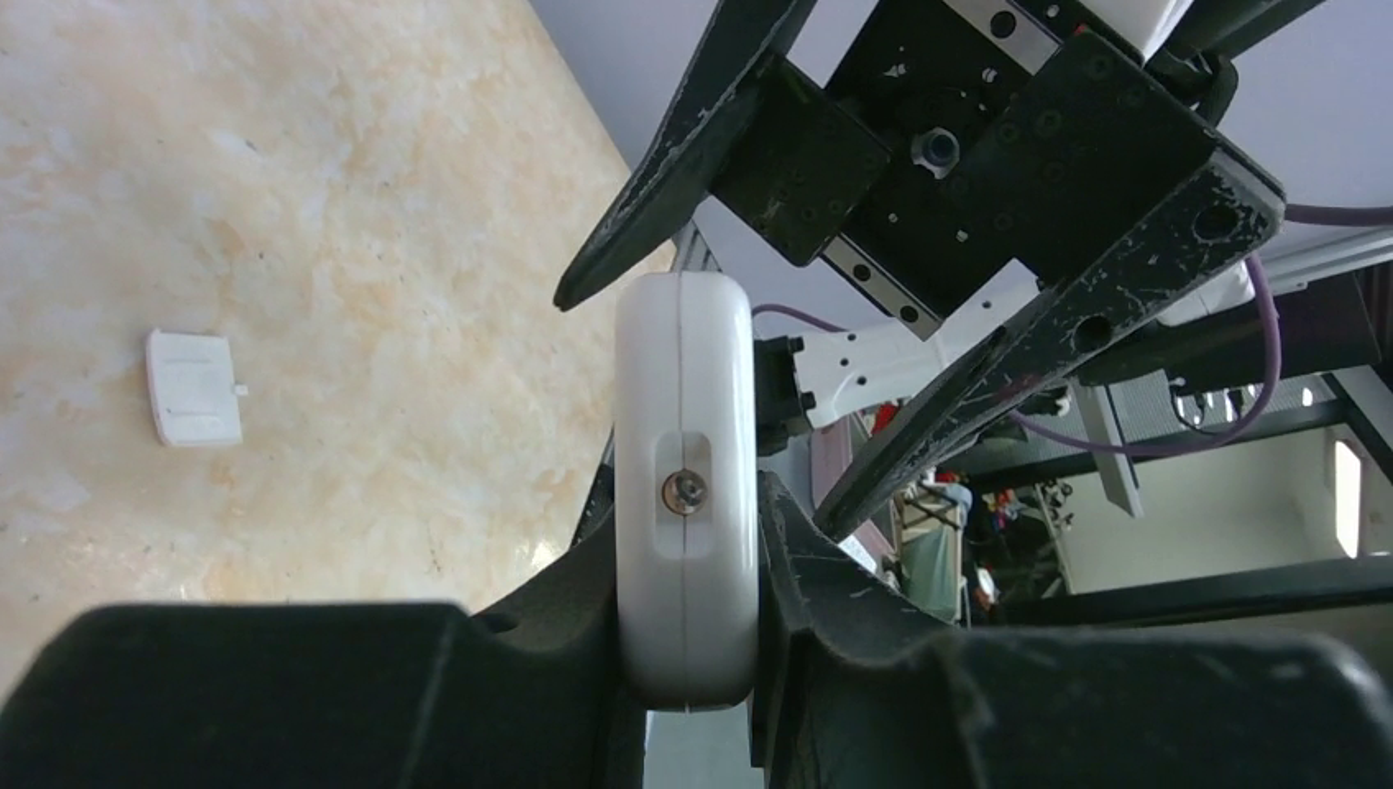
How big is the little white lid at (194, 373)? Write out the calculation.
Physical size ~ 4.9 cm
Endpoints: (194, 334), (194, 446)
Size in pixels = 446 - 334 = 112 px
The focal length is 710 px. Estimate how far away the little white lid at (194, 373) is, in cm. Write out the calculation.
Depth = focal length * physical size / size in pixels = 710 * 4.9 / 112 = 31.1 cm
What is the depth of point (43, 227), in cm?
27.0
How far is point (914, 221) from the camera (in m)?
0.215
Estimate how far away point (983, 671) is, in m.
0.036
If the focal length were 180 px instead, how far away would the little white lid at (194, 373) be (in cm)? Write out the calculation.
Depth = focal length * physical size / size in pixels = 180 * 4.9 / 112 = 7.9 cm
